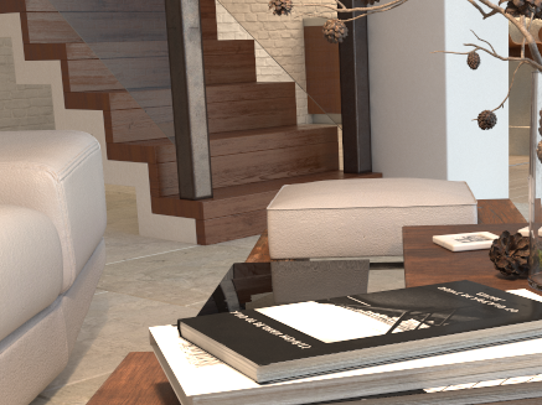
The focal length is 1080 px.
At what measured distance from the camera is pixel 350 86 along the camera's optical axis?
15.1 feet

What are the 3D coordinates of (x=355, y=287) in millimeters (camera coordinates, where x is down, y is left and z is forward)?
(139, -136, 1747)

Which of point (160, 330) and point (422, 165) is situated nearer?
point (160, 330)

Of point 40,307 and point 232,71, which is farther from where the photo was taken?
point 232,71

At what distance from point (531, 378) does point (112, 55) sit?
3591 millimetres

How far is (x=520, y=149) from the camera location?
259 inches

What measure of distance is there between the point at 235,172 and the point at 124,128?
0.45m

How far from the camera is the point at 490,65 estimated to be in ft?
14.9

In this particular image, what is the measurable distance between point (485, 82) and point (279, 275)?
2872 mm

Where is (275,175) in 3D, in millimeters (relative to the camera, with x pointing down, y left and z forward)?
(-110, -25, 4561)

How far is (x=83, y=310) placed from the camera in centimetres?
247

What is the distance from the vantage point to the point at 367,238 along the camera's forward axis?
206 cm

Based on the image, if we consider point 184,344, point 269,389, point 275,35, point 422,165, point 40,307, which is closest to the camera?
point 269,389

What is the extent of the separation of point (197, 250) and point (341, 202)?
187 cm

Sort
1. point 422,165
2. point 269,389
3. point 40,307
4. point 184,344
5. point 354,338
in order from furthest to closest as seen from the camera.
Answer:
point 422,165
point 40,307
point 184,344
point 354,338
point 269,389

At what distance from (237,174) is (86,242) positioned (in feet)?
6.58

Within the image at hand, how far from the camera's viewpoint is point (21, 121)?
9.75m

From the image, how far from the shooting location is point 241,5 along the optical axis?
16.6 ft

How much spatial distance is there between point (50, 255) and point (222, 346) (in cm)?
132

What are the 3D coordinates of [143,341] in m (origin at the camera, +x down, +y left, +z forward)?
(0.34, 0.31, 2.71)

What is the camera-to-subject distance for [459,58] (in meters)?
4.40

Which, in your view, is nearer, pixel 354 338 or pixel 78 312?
pixel 354 338

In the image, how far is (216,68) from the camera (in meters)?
4.96
